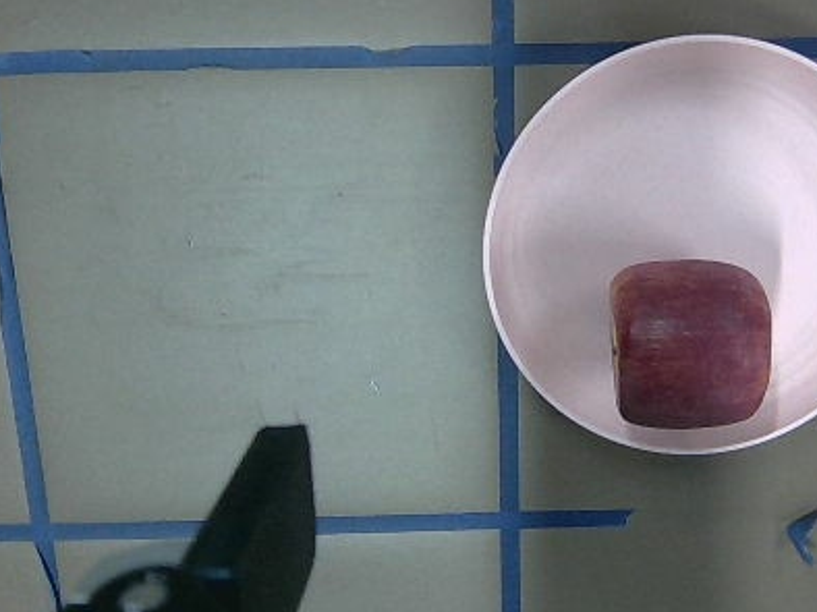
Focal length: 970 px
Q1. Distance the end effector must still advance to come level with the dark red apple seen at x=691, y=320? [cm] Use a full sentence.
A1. Along where the gripper points, the separation between its tips and the dark red apple seen at x=691, y=320 is 23.3 cm.

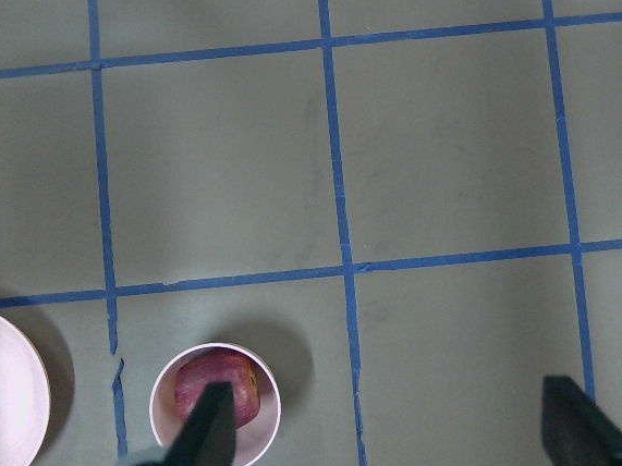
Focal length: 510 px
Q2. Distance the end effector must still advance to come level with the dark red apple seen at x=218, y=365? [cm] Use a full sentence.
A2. Along where the gripper points, the separation between its tips and the dark red apple seen at x=218, y=365 is 30.7 cm.

